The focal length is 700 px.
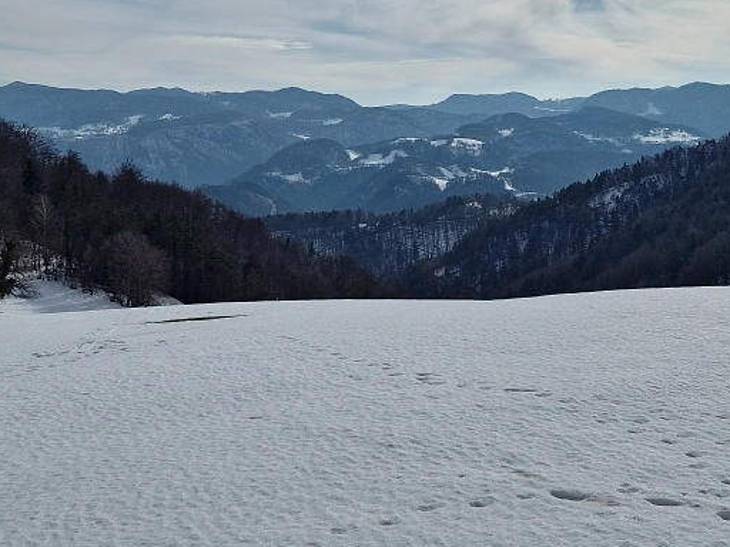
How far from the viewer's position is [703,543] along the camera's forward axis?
250 inches

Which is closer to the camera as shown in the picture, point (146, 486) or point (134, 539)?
point (134, 539)

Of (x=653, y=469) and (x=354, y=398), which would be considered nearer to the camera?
(x=653, y=469)

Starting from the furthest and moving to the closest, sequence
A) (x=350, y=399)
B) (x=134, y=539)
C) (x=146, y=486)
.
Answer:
1. (x=350, y=399)
2. (x=146, y=486)
3. (x=134, y=539)

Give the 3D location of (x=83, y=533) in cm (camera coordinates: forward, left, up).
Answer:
(757, 289, -262)

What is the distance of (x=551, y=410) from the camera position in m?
10.4

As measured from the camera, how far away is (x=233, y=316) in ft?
84.9

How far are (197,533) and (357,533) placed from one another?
163 centimetres

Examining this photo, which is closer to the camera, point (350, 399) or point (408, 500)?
point (408, 500)

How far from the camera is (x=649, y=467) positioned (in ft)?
26.7

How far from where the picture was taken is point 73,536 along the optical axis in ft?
24.8

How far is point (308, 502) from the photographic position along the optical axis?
25.8ft

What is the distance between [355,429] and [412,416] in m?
0.93

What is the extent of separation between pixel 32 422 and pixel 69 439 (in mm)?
1539

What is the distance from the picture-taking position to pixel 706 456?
27.3ft

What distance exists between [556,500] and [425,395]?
4.36 m

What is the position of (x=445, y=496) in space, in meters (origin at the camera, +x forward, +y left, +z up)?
(7.75, -0.85, -2.31)

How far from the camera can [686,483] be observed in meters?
7.63

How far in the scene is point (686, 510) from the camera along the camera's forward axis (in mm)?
7014

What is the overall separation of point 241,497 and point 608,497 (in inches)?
154

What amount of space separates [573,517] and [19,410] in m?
9.87

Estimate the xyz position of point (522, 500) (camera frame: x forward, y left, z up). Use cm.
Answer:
(752, -162, -229)

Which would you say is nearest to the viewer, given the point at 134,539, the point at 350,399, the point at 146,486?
the point at 134,539
